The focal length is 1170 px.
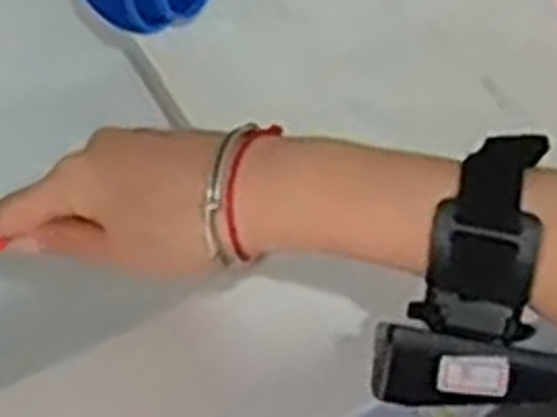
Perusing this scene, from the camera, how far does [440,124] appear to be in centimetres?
60.3

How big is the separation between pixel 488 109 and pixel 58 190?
0.239 metres

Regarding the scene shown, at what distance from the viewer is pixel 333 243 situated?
0.439 metres

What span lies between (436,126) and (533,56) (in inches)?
2.76

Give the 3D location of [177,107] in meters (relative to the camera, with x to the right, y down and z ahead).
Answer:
(-0.051, -0.051, 0.585)

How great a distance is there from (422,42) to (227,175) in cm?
21.0

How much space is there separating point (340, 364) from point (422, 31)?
0.617ft

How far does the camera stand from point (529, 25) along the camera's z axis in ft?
2.082

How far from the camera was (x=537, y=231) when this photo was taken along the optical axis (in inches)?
16.49

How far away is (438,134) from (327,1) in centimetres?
9.3

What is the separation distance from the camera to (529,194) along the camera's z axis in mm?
423

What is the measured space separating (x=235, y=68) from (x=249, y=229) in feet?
0.573

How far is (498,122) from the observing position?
605 millimetres

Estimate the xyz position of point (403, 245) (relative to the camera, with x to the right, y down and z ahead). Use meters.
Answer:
(0.044, 0.013, 0.433)

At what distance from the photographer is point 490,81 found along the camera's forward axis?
0.611 metres

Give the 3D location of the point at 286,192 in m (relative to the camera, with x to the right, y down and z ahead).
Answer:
(0.003, -0.006, 0.445)

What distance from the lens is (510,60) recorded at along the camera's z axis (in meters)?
0.620

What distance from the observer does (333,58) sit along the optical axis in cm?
61.3
